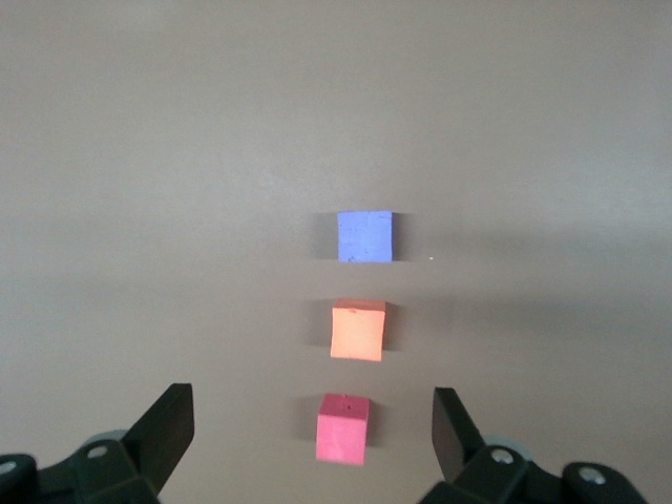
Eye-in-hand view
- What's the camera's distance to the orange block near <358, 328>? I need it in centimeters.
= 48.0
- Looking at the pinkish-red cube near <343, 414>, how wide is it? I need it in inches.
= 2.4
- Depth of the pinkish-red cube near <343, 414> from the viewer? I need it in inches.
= 19.8
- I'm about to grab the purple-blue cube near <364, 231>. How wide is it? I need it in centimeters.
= 6.1
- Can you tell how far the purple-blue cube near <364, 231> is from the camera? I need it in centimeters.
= 46.2
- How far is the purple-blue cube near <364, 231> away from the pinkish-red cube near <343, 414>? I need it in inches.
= 9.0
